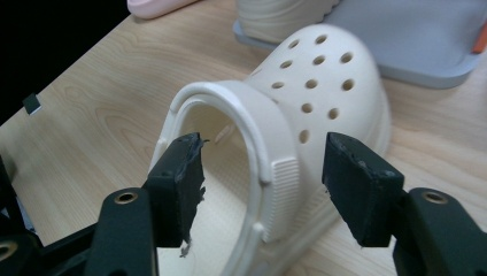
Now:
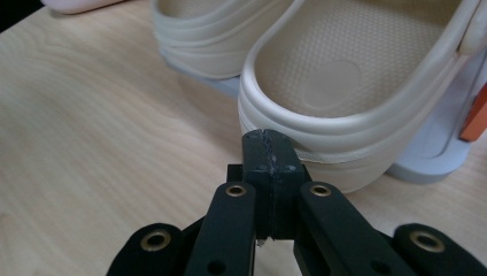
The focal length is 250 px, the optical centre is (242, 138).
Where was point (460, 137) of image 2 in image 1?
[470, 52]
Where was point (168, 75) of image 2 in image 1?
[242, 48]
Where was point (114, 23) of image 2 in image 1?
[188, 20]
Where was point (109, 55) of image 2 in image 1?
[191, 42]
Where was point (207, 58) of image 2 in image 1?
[280, 25]
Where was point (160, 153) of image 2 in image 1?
hidden
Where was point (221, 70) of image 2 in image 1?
[288, 35]
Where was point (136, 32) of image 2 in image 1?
[207, 24]
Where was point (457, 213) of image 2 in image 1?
[472, 101]
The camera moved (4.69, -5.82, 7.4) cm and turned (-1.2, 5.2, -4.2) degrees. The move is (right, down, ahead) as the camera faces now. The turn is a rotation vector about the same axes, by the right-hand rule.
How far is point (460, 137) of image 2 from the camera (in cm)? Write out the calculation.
Same point in image 1: (470, 52)
Lens distortion: small
Corrected for the turn = (470, 52) rotated by (1.2, -5.2, 4.2) degrees = (438, 68)
Shift in y = 68 − 137 = -69 px
Pixels from centre = 68 − 138 = -70 px
Depth = (focal length × move down − pixels from centre × move ahead) ÷ shift = (250 × (-5.82) − (-70) × 7.4) ÷ (-69) = (-1455 − (-518)) ÷ (-69) = -937 ÷ (-69) = 13.6 cm
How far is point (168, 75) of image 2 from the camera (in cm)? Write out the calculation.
Same point in image 1: (242, 48)
Lens distortion: small
Corrected for the turn = (242, 48) rotated by (1.2, -5.2, 4.2) degrees = (226, 41)
Shift in x = 226 − 168 = 58 px
Pixels from centre = 226 − 242 = -16 px
Depth = (focal length × move right − pixels from centre × move ahead) ÷ shift = (250 × 4.69 − (-16) × 7.4) ÷ 58 = (1172.5 − (-118.4)) ÷ 58 = 1290.9 ÷ 58 = 22.3 cm
